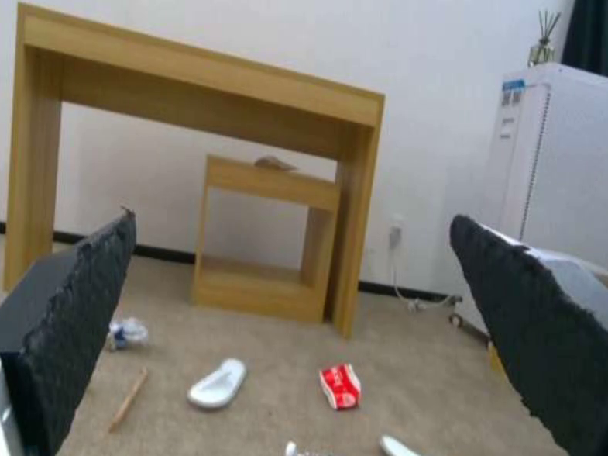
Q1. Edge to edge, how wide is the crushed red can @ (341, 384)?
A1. 10.8 cm or so.

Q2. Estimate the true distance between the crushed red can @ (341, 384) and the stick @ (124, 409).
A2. The distance is about 64.4 cm.

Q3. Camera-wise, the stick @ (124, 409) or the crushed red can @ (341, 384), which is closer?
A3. It's the stick.

